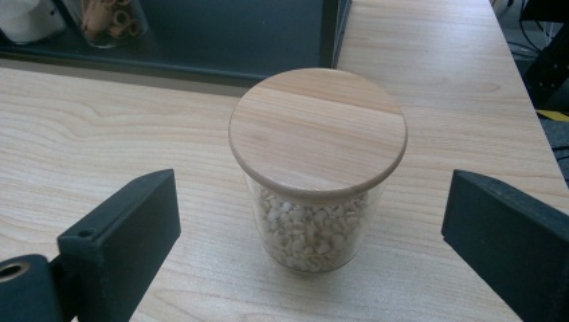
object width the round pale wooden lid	6 centimetres
